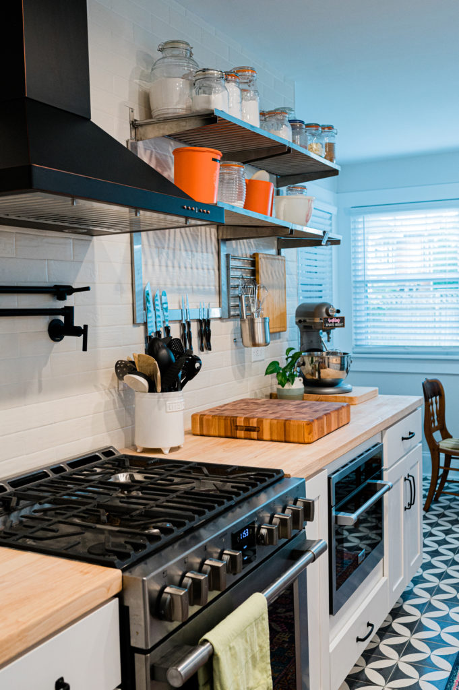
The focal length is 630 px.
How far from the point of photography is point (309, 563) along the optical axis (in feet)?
5.49

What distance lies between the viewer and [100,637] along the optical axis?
3.53ft

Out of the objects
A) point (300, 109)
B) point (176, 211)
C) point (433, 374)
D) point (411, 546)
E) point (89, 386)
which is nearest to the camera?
point (176, 211)

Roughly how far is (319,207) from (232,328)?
8.96ft

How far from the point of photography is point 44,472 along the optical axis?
1.72 metres

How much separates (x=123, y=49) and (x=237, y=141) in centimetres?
52

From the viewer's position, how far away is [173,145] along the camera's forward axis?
2.37 metres

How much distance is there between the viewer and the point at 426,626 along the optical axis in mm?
2746

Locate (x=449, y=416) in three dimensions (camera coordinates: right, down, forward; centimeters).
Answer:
(181, 58, 519)

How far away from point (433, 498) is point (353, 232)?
236cm

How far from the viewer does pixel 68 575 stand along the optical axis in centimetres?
111

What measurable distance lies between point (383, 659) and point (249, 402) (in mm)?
1154

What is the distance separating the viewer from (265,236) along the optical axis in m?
2.71

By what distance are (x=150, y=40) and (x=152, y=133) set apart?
0.39 m

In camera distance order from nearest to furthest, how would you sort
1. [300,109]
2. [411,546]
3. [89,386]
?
[89,386], [411,546], [300,109]

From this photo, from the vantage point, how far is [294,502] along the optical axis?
1.68m

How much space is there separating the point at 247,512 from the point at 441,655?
62.1 inches

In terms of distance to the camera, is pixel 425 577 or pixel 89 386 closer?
pixel 89 386

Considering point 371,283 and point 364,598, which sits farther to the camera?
point 371,283

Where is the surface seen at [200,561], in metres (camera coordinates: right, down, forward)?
(-0.06, 0.43, 1.26)

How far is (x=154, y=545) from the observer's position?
1.20 m

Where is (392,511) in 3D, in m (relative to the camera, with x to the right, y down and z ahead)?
(0.69, 0.71, 2.68)

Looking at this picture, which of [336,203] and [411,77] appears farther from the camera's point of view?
[336,203]
